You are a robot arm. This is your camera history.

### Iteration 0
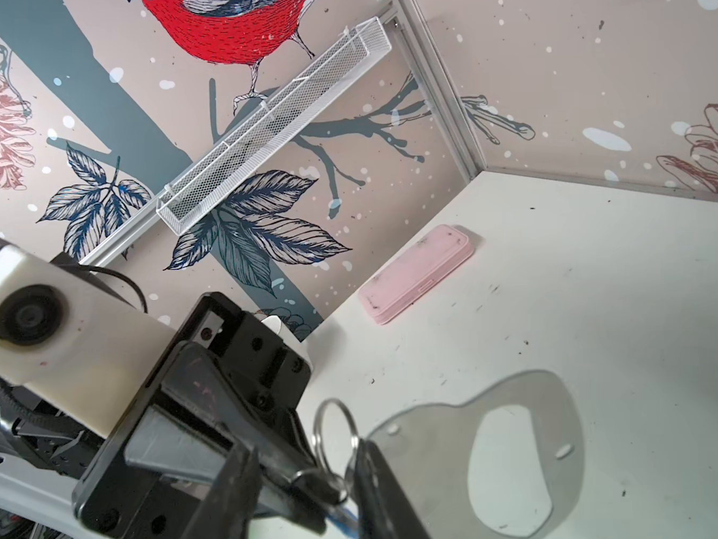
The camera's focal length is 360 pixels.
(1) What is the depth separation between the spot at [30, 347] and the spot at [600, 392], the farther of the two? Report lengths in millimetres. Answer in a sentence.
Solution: Behind the spot at [30, 347], at a greater camera distance, sits the spot at [600, 392], by 308 mm.
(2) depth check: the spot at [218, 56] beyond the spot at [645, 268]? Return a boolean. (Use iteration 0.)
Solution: true

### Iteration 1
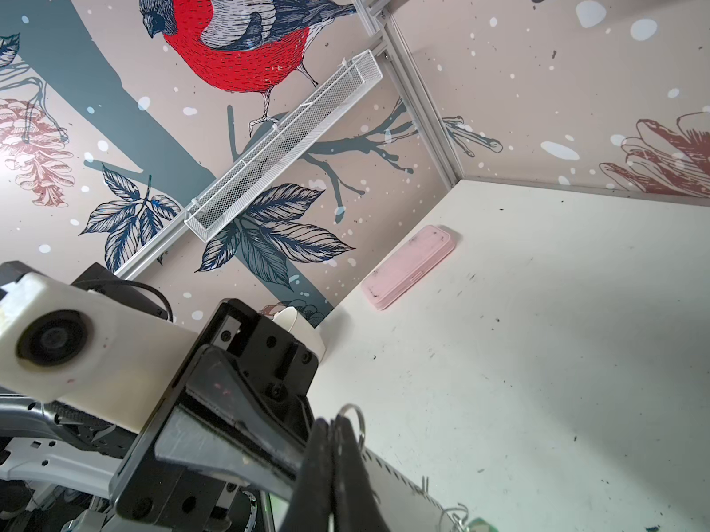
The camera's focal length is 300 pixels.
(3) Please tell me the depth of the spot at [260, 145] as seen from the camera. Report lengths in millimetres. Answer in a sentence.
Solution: From the lens, the spot at [260, 145] is about 587 mm away.
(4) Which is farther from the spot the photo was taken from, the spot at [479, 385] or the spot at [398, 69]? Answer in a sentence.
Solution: Of the spot at [479, 385] and the spot at [398, 69], the one farther from the camera is the spot at [398, 69].
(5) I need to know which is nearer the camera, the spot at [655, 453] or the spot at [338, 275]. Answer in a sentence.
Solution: Between the spot at [655, 453] and the spot at [338, 275], the one more in the foreground is the spot at [655, 453].
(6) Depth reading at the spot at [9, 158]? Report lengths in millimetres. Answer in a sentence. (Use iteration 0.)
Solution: Along the camera's viewing axis, the spot at [9, 158] is 475 mm out.
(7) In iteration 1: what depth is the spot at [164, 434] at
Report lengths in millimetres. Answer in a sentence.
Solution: Measured from the camera, the spot at [164, 434] is 125 mm away.
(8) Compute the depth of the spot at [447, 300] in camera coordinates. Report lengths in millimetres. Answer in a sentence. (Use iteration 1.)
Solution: Along the camera's viewing axis, the spot at [447, 300] is 546 mm out.
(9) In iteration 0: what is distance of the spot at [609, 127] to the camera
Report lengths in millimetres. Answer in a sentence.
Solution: The depth of the spot at [609, 127] is 570 mm.
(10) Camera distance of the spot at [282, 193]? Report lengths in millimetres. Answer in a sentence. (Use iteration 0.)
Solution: The spot at [282, 193] lies at roughly 688 mm from the camera.
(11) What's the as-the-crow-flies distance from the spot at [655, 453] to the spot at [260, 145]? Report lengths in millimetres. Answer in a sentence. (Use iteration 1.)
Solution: The estimated distance from the spot at [260, 145] to the spot at [655, 453] is 669 mm.
